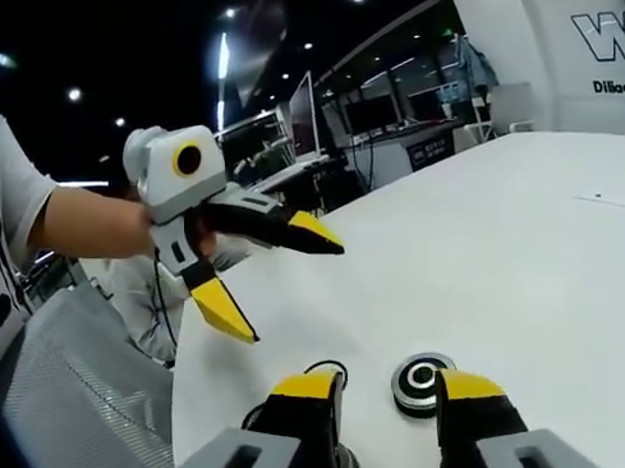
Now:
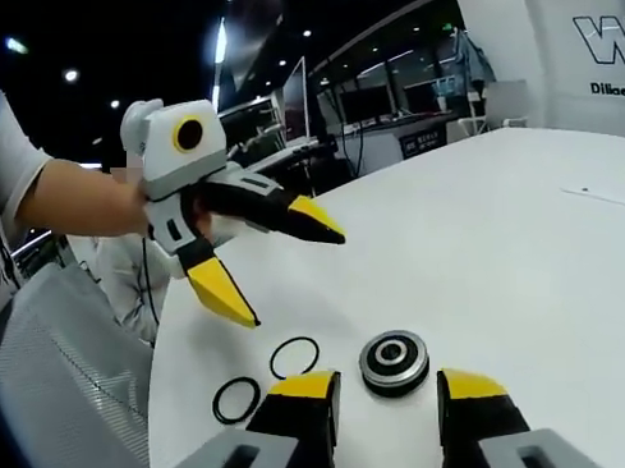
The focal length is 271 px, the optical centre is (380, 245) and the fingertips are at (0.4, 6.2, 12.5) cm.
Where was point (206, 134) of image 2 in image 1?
[204, 159]
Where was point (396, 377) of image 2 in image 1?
[429, 400]
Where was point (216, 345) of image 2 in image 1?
[230, 366]
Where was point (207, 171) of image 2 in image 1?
[208, 194]
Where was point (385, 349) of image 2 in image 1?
[416, 372]
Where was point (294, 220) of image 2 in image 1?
[295, 235]
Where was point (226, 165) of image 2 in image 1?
[227, 186]
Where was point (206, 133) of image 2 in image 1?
[204, 158]
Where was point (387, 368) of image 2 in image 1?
[420, 392]
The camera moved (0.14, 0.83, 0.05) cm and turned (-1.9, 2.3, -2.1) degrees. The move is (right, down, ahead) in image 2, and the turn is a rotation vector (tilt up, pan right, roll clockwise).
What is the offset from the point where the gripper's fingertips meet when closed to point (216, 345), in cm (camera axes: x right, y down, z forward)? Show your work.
Match in image 1: (230, 366)
Lens distortion: too large to triangulate
Depth by eye: about 21.8 cm
Right of the camera: about -16.1 cm
Down from the camera: about 9.9 cm
Offset = (right, down, depth) - fingertips = (-16.1, 9.9, 21.8) - (0.4, 6.2, 12.5) = (-16.5, 3.7, 9.3) cm
Between the fingers? no
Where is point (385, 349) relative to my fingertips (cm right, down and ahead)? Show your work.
Match in image 1: (416, 372)
Lens distortion: too large to triangulate
Depth by eye: about 15.7 cm
Right of the camera: about 0.3 cm
Down from the camera: about 6.3 cm
Offset = (right, down, depth) - fingertips = (0.3, 6.3, 15.7) - (0.4, 6.2, 12.5) = (-0.1, 0.1, 3.2) cm
Between the fingers? no
